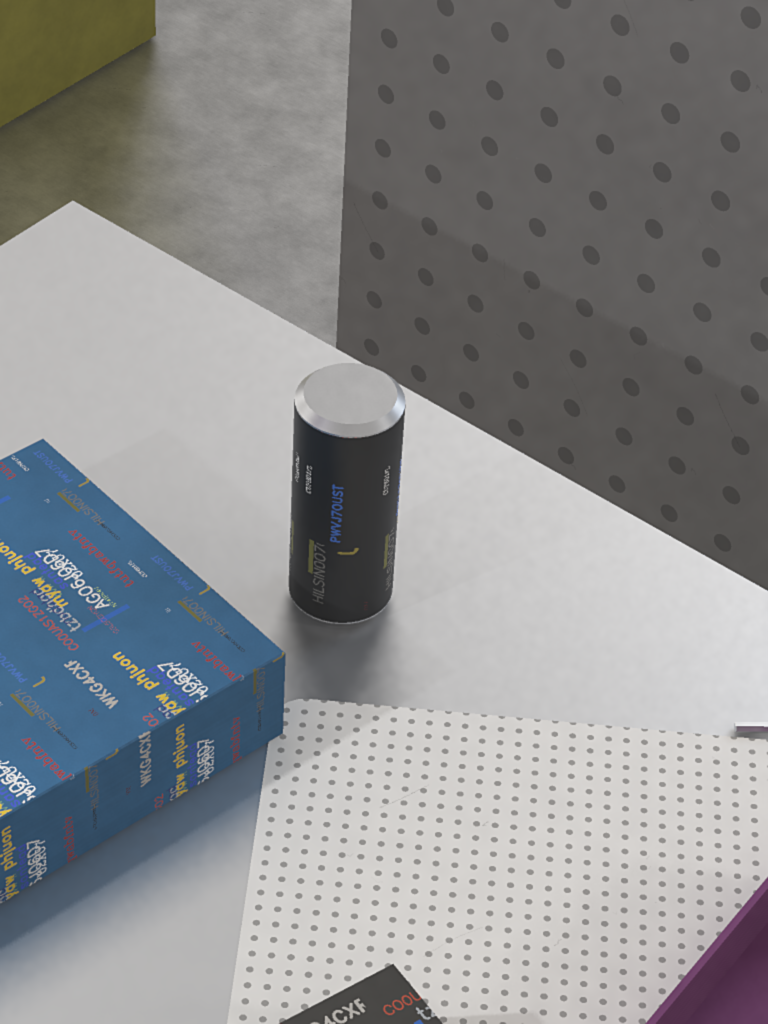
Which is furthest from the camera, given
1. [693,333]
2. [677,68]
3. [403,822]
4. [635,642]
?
[693,333]

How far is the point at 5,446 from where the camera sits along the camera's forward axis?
4.683 ft

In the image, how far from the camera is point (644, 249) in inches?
66.82

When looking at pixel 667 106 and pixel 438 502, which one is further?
pixel 667 106

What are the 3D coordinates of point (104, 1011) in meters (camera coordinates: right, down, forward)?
(-0.122, 0.218, 1.161)

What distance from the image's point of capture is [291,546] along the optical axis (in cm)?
132.7

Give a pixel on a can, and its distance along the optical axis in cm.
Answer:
(345, 492), 127.4 cm

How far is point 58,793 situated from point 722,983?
0.308 m

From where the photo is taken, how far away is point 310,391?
1266 millimetres

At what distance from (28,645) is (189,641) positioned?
0.075 meters

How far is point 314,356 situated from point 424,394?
1.400ft

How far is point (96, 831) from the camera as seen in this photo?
1221mm

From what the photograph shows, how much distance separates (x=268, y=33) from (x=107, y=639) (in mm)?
2267

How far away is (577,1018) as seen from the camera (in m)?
1.170

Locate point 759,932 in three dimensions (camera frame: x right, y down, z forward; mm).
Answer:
(170, 191, 1206)

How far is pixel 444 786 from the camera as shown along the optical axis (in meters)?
1.265

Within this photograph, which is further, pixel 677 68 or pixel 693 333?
pixel 693 333

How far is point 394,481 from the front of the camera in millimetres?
1288
